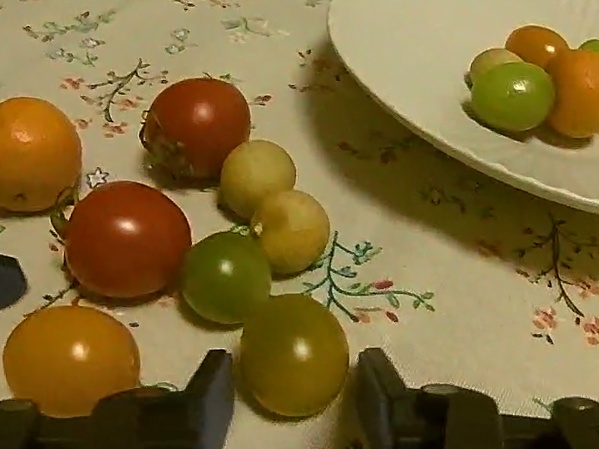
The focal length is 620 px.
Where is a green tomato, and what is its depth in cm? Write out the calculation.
Pixel: (227, 273)
Edge pixels: (216, 323), (237, 233)
Size in pixels = sqrt((237 - 216)^2 + (323 - 233)^2) = 92 px
Real size ≈ 2.7 cm
Depth = focal length * real size / size in pixels = 620 * 2.7 / 92 = 18.2 cm
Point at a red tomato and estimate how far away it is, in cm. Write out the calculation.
Pixel: (125, 239)
Edge pixels: (65, 240), (190, 240)
Size in pixels = 190 - 65 = 125 px
Real size ≈ 3.8 cm
Depth = focal length * real size / size in pixels = 620 * 3.8 / 125 = 18.8 cm
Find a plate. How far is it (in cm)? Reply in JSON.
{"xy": [408, 24], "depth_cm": 27.4}
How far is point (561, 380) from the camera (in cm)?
16.6
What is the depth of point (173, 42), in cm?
30.3
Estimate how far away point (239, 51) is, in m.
0.293
